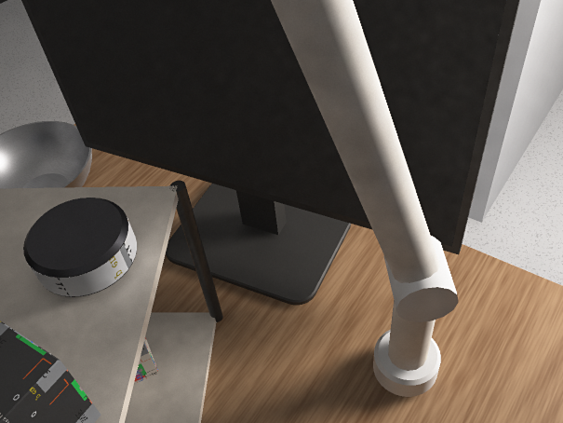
Which is closer to the camera if you compare the can at (80, 247) and the spot at (361, 153)? Answer in a sentence.
Answer:
The spot at (361, 153) is the nearer one.
closest to cam between the monitor at (247, 102) and the bowl at (31, 158)? Answer in a sentence.
Answer:
The monitor is the nearer one.
Can you see whether the spot at (228, 239) or the spot at (157, 245) is farther from the camera? Answer in a sentence.
Answer:
I'd go with the spot at (228, 239).
I'd like the distance from the camera to the spot at (370, 290). Answer in a sentence.
Answer:
That's 28.6 inches.
How do the spot at (516, 57) and the spot at (414, 34) compare, which is closer to the camera? Answer in a sentence.
Answer:
That's the spot at (414, 34).
